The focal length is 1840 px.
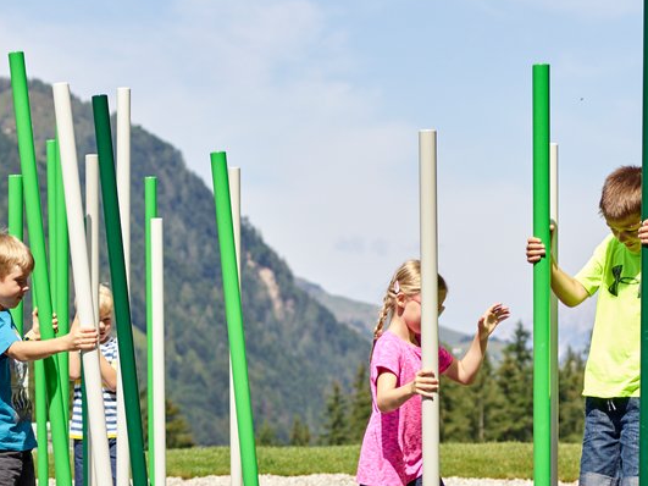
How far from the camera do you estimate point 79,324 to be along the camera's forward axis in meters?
6.48

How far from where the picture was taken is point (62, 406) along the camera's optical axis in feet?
23.8

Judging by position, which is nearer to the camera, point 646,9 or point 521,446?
point 646,9

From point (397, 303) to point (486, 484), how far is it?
17.8 metres

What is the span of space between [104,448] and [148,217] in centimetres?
145

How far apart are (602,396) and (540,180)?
4.54 feet

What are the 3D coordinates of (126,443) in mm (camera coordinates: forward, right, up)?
(7088, -764, -776)

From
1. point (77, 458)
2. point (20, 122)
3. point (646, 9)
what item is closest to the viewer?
point (646, 9)

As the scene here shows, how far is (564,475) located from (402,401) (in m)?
21.5

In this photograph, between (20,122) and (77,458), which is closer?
(20,122)

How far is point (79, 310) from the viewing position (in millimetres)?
6442

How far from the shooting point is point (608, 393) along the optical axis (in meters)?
7.11

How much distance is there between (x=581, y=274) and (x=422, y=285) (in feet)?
4.53

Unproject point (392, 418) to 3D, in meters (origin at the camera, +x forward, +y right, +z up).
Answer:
(7.91, 0.29, -0.75)

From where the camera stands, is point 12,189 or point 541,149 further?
point 12,189

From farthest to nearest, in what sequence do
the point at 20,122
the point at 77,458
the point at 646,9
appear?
the point at 77,458
the point at 20,122
the point at 646,9

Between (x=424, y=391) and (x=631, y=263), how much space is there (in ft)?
4.95

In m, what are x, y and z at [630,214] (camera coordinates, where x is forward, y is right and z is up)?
(7.08, 1.17, 0.11)

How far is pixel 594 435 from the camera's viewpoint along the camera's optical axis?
7.22 metres

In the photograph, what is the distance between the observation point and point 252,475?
22.8 ft

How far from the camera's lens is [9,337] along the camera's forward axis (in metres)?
7.24

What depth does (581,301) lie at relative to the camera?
7067mm

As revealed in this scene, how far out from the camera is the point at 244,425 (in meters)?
7.09
